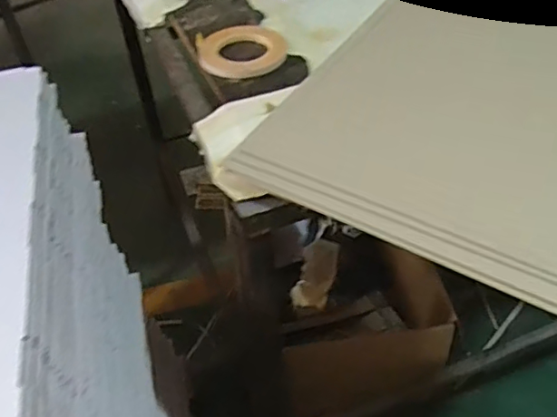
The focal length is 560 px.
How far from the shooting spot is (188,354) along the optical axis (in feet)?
5.064

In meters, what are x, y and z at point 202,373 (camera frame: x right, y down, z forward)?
(-0.203, 0.443, 1.510)

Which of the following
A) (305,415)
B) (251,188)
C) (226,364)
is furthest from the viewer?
(226,364)

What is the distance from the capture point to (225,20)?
87.0 centimetres

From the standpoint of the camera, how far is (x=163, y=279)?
169.2 cm

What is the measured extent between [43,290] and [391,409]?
1.049 metres

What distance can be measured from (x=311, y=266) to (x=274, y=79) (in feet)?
0.903

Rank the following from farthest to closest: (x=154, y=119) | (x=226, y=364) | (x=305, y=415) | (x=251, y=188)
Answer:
(x=154, y=119), (x=226, y=364), (x=305, y=415), (x=251, y=188)

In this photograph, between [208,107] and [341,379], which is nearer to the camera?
[208,107]

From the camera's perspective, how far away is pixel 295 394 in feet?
4.520

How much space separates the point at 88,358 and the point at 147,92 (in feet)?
3.904

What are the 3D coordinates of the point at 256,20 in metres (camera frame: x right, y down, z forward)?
(-0.034, -0.288, 0.864)

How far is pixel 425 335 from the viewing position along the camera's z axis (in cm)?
134.7

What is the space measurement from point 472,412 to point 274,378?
18.87 inches

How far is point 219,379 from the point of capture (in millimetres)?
1478

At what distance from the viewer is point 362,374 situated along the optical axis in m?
1.377

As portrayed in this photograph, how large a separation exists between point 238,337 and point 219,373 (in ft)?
0.345

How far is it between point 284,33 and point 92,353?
1.669ft

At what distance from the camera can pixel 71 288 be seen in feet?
1.973

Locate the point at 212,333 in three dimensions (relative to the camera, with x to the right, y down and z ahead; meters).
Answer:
(-0.181, 0.343, 1.549)

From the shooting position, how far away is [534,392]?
4.431 feet

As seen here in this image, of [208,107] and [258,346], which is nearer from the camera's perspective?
[208,107]
